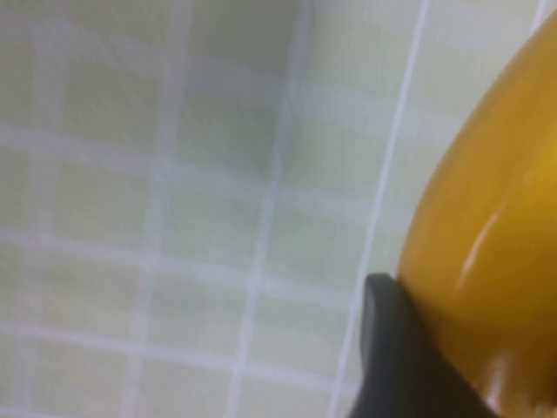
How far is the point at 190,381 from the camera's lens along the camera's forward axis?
0.891 ft

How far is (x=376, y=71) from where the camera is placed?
0.26 meters

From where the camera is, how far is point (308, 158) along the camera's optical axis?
26.6 centimetres

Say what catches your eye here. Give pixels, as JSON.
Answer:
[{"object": "banana", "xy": [493, 236]}]

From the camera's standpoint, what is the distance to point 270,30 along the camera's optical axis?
0.835ft

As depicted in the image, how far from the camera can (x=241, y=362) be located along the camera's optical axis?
0.897ft

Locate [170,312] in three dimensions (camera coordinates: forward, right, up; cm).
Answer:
(26.6, -5.1, -4.9)

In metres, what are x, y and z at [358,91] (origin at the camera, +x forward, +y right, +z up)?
(0.264, 0.044, 0.062)

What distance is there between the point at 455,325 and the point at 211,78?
0.19 metres

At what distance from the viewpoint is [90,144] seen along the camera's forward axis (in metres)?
0.25

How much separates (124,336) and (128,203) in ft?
0.22

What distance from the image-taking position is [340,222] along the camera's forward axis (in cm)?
26.9

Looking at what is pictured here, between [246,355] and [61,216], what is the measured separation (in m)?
0.12

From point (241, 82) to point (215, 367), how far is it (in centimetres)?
14.5

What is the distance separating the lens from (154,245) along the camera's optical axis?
0.26 metres
